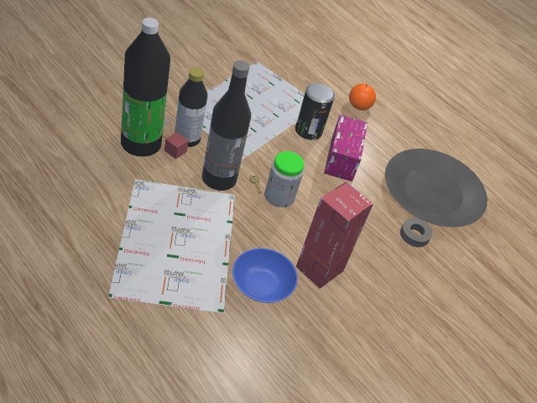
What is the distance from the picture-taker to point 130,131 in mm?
1488

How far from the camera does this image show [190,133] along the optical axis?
155.2 centimetres

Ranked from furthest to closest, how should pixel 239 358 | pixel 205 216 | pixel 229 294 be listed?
1. pixel 205 216
2. pixel 229 294
3. pixel 239 358

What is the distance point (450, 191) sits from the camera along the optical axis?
1639mm

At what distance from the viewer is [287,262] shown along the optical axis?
4.534ft

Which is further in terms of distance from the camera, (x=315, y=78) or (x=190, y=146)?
(x=315, y=78)

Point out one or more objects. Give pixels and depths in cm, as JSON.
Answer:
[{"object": "block", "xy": [176, 145], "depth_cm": 152.8}, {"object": "bowl", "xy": [264, 275], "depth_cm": 138.1}]

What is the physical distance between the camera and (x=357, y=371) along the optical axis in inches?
50.53

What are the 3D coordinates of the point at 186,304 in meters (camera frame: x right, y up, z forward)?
(-0.150, -0.188, 1.310)

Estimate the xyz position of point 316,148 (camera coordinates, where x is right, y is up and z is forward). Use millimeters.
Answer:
(112, 123, 1658)

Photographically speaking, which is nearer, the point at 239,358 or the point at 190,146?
the point at 239,358

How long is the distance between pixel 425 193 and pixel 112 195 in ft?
2.274

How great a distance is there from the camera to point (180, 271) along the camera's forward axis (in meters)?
1.356

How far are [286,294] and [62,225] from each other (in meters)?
0.449

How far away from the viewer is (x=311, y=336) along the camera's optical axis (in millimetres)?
1315

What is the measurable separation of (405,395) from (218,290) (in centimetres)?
38.8

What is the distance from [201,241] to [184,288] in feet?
0.390

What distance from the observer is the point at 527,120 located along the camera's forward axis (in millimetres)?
1884
